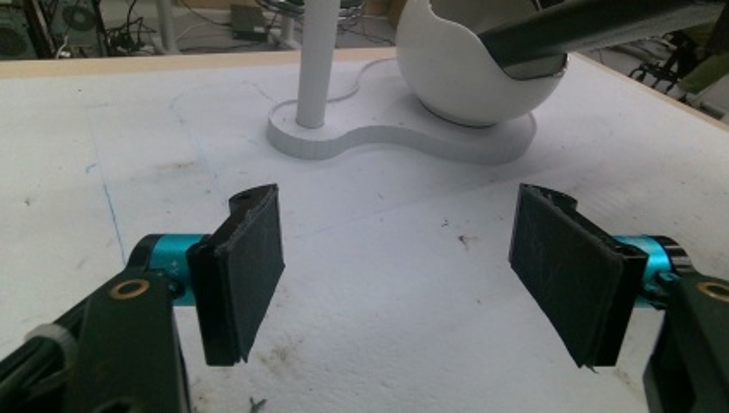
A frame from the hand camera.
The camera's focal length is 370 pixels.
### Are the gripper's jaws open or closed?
open

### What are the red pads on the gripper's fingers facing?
The pads are black, not red; they face each other.

### Relative to the camera, is point (370, 18) nearer than the post at (318, 59)? (Y/N)
N

### How far does the round bowl at (465, 69) lie from the point of view of this shot? Reply in plain English.
Close to 10.1 in.

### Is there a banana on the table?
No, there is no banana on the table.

### How much is the distance from the post at (318, 59) to the round bowl at (465, 69)? Reply in plain English.
They're about 4.0 in apart.

### What distance is the point at (568, 30) from the camera at? Reply in plain English.
It's 8.6 in away.

